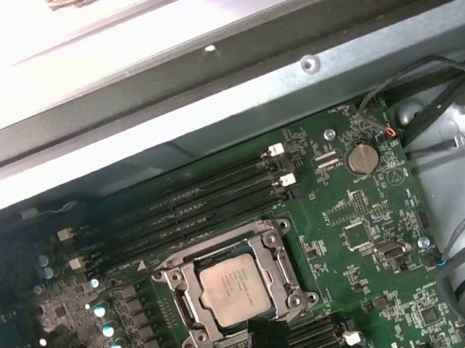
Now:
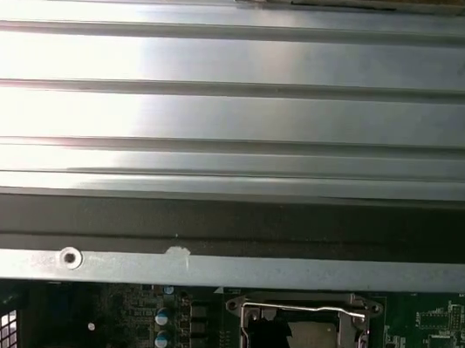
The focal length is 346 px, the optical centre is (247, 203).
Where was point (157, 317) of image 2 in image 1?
[95, 311]
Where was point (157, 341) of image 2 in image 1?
[104, 331]
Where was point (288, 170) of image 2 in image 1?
hidden
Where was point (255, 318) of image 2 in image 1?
[178, 277]
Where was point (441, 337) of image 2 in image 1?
[355, 226]
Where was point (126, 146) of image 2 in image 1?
hidden
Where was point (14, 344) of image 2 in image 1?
out of view
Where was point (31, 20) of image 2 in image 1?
out of view
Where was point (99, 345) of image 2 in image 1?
out of view
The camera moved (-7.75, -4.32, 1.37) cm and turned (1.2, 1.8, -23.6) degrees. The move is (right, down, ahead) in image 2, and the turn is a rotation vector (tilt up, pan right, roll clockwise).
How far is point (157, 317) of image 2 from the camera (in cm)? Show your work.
Same point in image 1: (95, 311)
Lens distortion: small
With the camera's turn undone = (95, 311) rotated by (-1.2, -1.8, 23.6) degrees = (48, 247)
Shift in x = 48 − 157 = -109 px
Pixels from centre = 48 − 247 = -199 px
Depth = (focal length × move right − pixels from centre × move ahead) ÷ shift = (346 × (-7.75) − (-199) × 1.37) ÷ (-109) = (-2681.5 − (-272.63)) ÷ (-109) = -2408.87 ÷ (-109) = 22.1 cm
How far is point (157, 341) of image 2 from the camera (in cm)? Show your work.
Same point in image 1: (104, 331)
Lens distortion: small
With the camera's turn undone = (104, 331) rotated by (-1.2, -1.8, 23.6) degrees = (49, 269)
Shift in x = 49 − 157 = -108 px
Pixels from centre = 49 − 247 = -198 px
Depth = (focal length × move right − pixels from centre × move ahead) ÷ shift = (346 × (-7.75) − (-198) × 1.37) ÷ (-108) = (-2681.5 − (-271.26)) ÷ (-108) = -2410.24 ÷ (-108) = 22.3 cm
